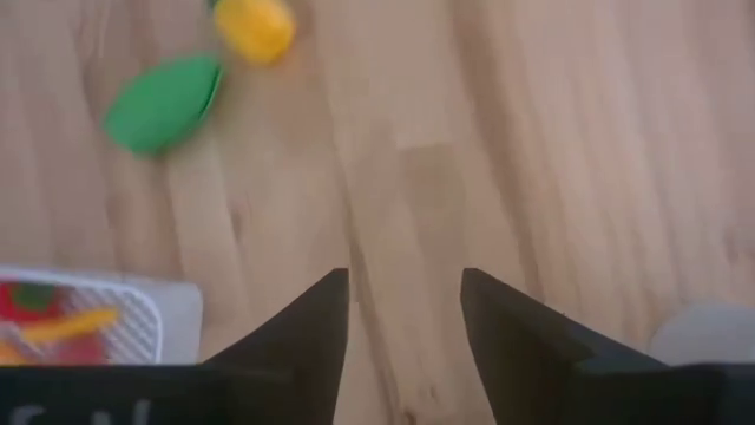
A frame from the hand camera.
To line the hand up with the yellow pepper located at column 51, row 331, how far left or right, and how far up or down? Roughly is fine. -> It needs 0.24 metres to the left and 0.11 metres down.
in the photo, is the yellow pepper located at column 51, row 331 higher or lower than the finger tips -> In the photo, the yellow pepper located at column 51, row 331 appears lower than the finger tips.
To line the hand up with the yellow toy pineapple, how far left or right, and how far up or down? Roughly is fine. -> It needs 0.09 metres to the left and 0.09 metres up.
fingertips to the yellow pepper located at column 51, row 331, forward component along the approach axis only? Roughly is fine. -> Something like 0.12 metres.
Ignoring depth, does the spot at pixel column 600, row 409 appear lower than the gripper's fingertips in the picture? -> Yes.
